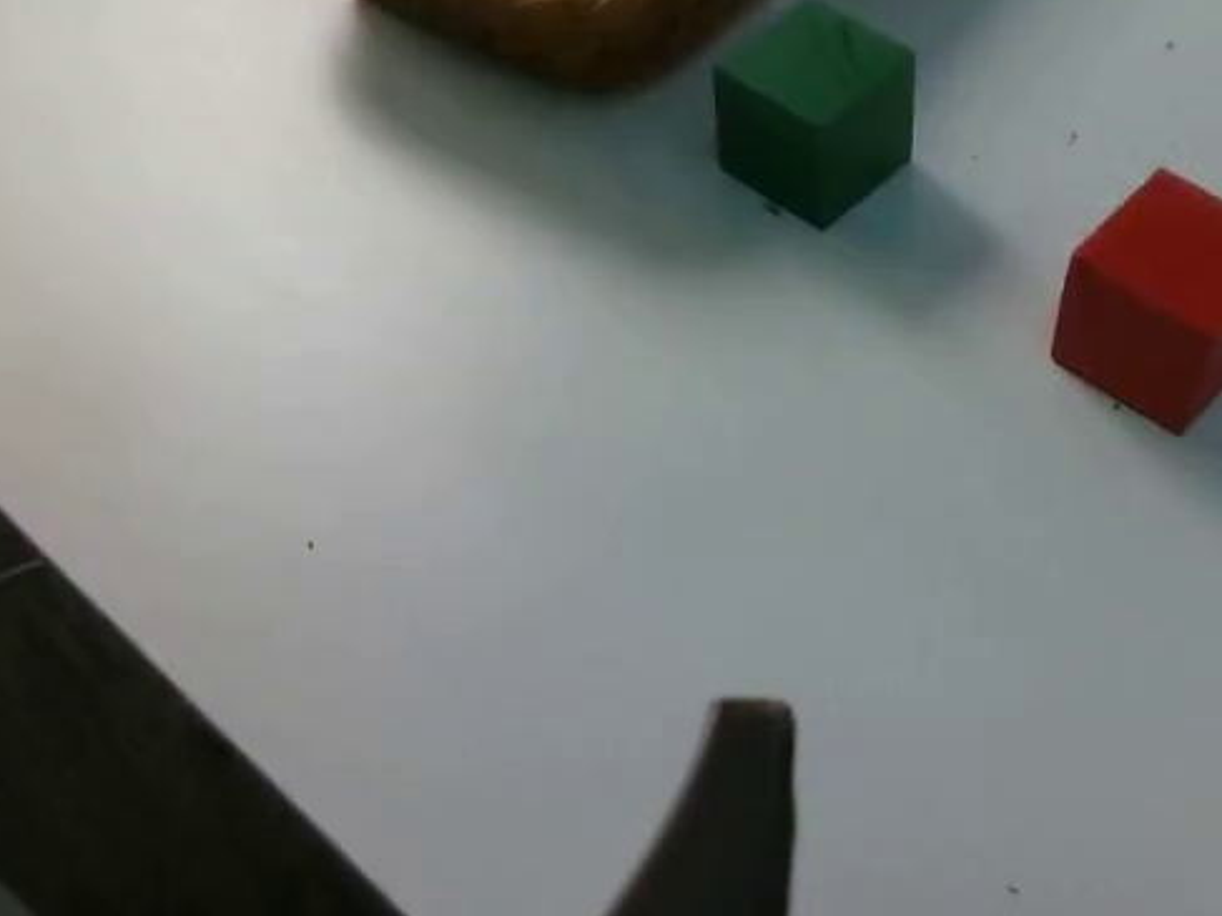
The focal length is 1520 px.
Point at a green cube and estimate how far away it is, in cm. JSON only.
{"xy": [819, 91], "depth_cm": 50.1}
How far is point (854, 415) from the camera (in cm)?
48.4
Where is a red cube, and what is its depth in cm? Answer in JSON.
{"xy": [1170, 299], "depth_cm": 44.3}
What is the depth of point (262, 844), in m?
1.187
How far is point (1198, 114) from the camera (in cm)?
56.3
